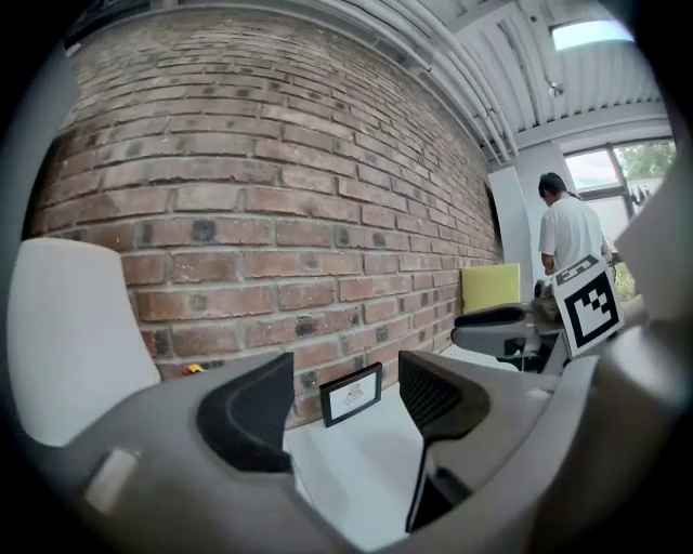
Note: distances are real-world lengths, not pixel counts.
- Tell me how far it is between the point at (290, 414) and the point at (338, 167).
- About 54.8 cm
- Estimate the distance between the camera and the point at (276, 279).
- About 27.0 cm
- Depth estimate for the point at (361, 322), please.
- About 35.8 cm
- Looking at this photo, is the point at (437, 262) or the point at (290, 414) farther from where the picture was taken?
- The point at (437, 262)
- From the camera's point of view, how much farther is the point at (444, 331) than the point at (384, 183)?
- About 14.5 cm
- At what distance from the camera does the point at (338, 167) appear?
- About 33.7 cm
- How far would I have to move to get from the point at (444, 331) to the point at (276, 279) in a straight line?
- About 61.2 cm
